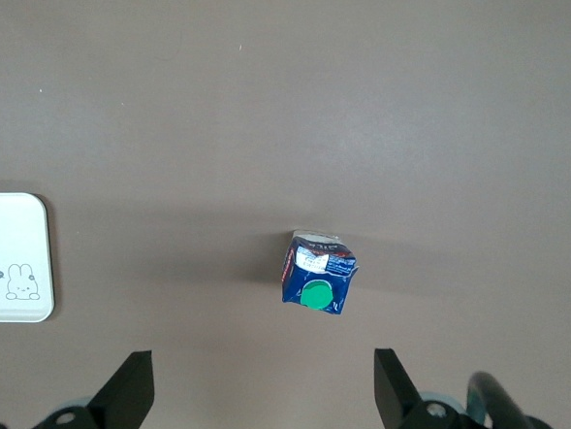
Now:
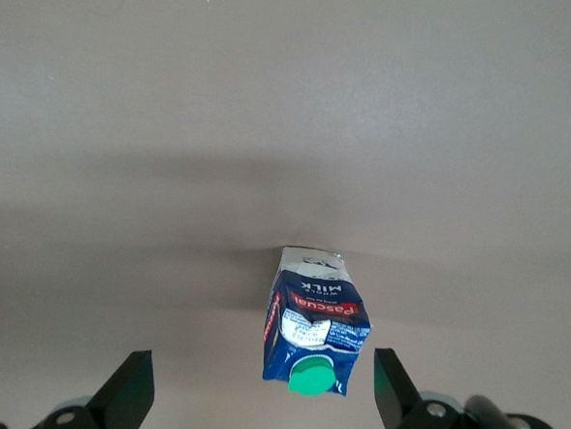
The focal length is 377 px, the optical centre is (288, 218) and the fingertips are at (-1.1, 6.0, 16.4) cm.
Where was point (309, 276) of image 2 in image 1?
[314, 241]
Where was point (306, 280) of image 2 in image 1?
[312, 243]
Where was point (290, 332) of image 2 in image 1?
[302, 261]
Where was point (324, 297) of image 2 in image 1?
[324, 250]
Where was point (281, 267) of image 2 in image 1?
[293, 236]
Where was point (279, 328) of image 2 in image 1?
[294, 262]
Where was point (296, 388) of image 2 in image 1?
[306, 302]
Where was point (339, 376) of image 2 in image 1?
[335, 297]
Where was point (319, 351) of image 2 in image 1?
[321, 275]
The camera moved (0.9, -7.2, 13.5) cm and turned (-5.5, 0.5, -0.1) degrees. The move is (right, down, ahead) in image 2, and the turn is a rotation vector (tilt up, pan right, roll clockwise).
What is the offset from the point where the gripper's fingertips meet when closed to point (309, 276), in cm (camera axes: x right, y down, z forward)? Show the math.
Same point in image 1: (314, 241)
Lens distortion: small
Corrected for the turn = (314, 241) rotated by (5.5, -0.5, 0.1) degrees = (311, 205)
Disparity in y = 205 - 276 = -71 px
Pixels from centre = 205 - 218 = -13 px
Depth = (focal length * move down - pixels from centre * move ahead) / disparity = (377 * (-7.2) - (-13) * 13.5) / (-71) = (-2714.4 - (-175.5)) / (-71) = -2538.9 / (-71) = 35.8 cm
Right of the camera = (x - centre x) * depth / focal length = (309 - 288) * 35.8 / 377 = 2.0 cm
Down from the camera = (y - centre y) * depth / focal length = (276 - 218) * 35.8 / 377 = 5.5 cm
Offset = (right, down, depth) - fingertips = (2.0, 5.5, 35.8) - (-1.1, 6.0, 16.4) = (3.1, -0.5, 19.4) cm
Would closing now pinch that exact spot? no
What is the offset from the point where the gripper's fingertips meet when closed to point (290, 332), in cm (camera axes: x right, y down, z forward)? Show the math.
Same point in image 1: (302, 261)
Lens distortion: small
Corrected for the turn = (302, 261) rotated by (5.5, -0.5, 0.1) degrees = (299, 225)
Disparity in y = 225 - 332 = -107 px
Pixels from centre = 225 - 218 = 7 px
Depth = (focal length * move down - pixels from centre * move ahead) / disparity = (377 * (-7.2) - 7 * 13.5) / (-107) = (-2714.4 - 94.5) / (-107) = -2808.9 / (-107) = 26.3 cm
Right of the camera = (x - centre x) * depth / focal length = (290 - 288) * 26.3 / 377 = 0.1 cm
Down from the camera = (y - centre y) * depth / focal length = (332 - 218) * 26.3 / 377 = 8.0 cm
Offset = (right, down, depth) - fingertips = (0.1, 8.0, 26.3) - (-1.1, 6.0, 16.4) = (1.2, 2.0, 9.9) cm
Would closing now pinch that exact spot? no
